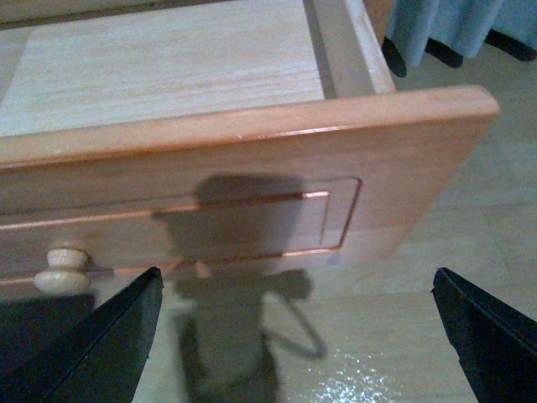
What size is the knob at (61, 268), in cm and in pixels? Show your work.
Physical size ≈ 2.2 cm
Endpoints: (61, 248), (61, 294)
Size in pixels = 294 - 248 = 46 px
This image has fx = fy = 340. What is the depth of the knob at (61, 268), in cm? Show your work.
Distance = focal length · physical size / size in pixels = 340 · 2.2 / 46 = 16.3 cm
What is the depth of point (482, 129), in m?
0.12
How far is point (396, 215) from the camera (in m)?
0.17
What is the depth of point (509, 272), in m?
0.51
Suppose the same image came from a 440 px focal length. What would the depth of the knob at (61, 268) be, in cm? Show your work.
Distance = focal length · physical size / size in pixels = 440 · 2.2 / 46 = 21.0 cm
